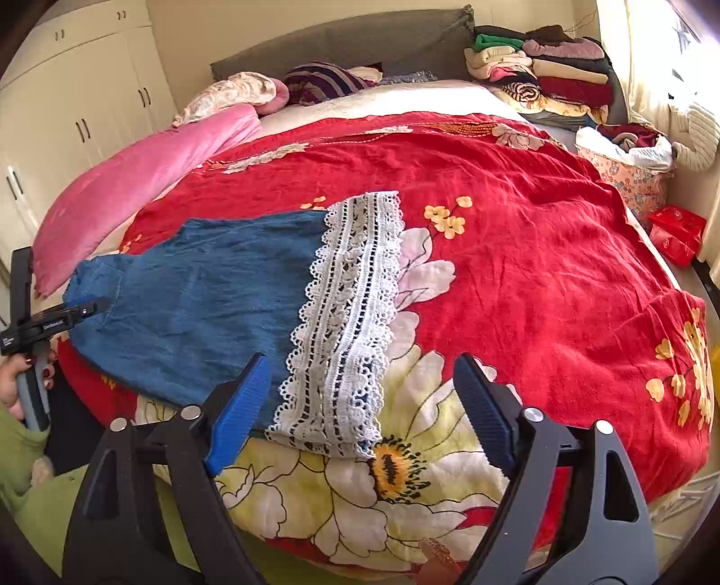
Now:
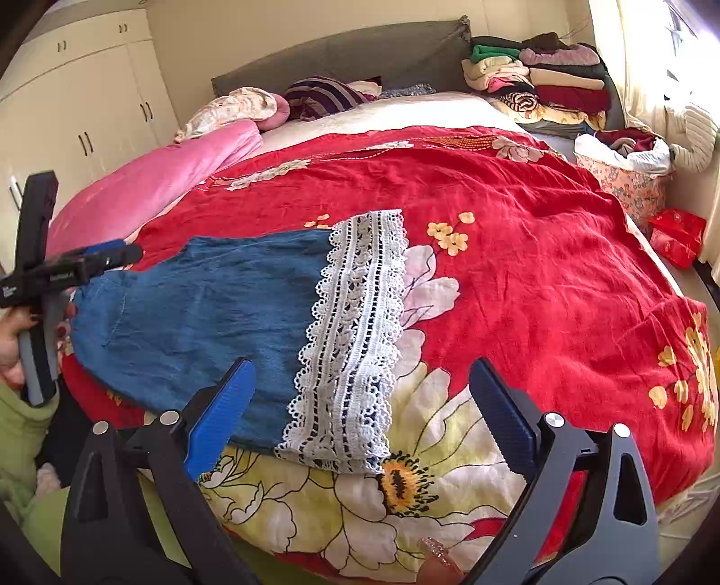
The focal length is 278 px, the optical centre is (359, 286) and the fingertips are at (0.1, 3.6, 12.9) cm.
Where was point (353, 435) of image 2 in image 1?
[344, 417]
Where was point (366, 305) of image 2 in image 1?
[360, 286]
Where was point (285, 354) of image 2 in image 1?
[277, 335]
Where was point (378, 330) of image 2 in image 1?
[371, 310]
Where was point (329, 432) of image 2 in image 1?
[320, 414]
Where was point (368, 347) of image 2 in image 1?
[361, 328]
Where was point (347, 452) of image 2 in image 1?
[337, 435]
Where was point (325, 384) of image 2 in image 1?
[317, 365]
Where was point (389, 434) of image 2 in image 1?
[381, 417]
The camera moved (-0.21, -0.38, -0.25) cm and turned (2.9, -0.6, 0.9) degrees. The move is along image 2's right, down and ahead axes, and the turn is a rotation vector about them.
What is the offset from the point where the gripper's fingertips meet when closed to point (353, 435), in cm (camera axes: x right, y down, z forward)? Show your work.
Same point in image 1: (344, 417)
Lens distortion: too large to triangulate
Estimated depth ≈ 12.7 cm
Right of the camera ≈ -0.3 cm
Down from the camera ≈ 7.6 cm
Offset = (right, down, depth) - fingertips = (-0.3, 7.6, 12.7) - (0.1, 3.6, 12.9) = (-0.4, 4.0, -0.2) cm
Is that point where the fingertips would close? no
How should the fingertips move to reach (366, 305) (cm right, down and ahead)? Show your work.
Same point in image 1: (360, 286)
Lens distortion: small
Corrected for the turn = (360, 286) rotated by (-2.9, 0.6, -0.9) degrees = (363, 300)
Disparity in y = 300 - 305 = -5 px, too small to triangulate
Estimated depth ≈ 18.9 cm
Right of the camera = (x - centre x) × depth / focal length = (366 - 359) × 18.9 / 278 = 0.5 cm
Down from the camera = (y - centre y) × depth / focal length = (305 - 286) × 18.9 / 278 = 1.3 cm
Offset = (right, down, depth) - fingertips = (0.5, 1.3, 18.9) - (0.1, 3.6, 12.9) = (0.4, -2.3, 6.0) cm
Is that point where the fingertips would close? no
